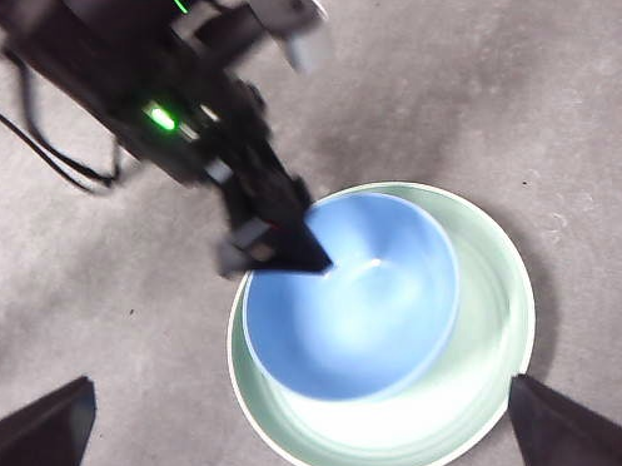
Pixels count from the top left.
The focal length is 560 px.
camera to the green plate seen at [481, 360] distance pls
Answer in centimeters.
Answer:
Approx. 33.9 centimetres.
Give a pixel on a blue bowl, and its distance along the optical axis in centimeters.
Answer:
[354, 303], 38.8 centimetres
